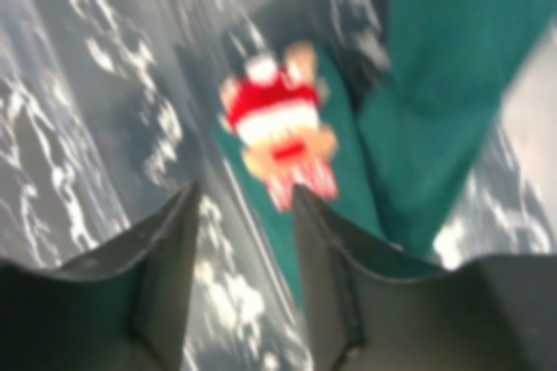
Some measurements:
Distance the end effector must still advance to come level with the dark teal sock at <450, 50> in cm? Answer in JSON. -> {"answer_cm": 6.2}
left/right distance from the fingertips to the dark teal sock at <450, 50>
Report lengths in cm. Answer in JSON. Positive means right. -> {"right_cm": 9.4}
